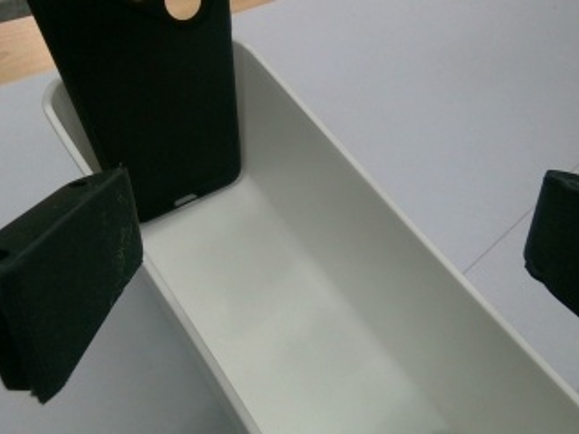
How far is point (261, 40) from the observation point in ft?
1.143

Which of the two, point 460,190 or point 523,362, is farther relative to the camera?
point 460,190

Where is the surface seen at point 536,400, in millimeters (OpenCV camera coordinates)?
(92, 68, 141)

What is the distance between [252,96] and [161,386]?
157 millimetres

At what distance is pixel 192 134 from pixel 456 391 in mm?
188

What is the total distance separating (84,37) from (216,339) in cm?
15.4

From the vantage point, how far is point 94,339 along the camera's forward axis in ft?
0.681

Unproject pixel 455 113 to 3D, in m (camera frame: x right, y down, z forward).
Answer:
(0.144, -0.091, 0.334)

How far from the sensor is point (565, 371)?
0.751 feet

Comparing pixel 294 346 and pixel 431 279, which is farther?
pixel 294 346

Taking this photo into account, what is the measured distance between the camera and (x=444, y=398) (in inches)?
7.61

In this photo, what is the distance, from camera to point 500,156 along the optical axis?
0.315 meters

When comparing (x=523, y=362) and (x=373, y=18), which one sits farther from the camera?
(x=373, y=18)

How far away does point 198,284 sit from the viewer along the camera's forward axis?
227mm

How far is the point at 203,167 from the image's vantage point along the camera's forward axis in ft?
0.785

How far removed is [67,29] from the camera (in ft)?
0.509

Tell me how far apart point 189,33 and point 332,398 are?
7.66 inches

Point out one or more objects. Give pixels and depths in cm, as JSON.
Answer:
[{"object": "white bin", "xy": [304, 299], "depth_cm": 23.0}]
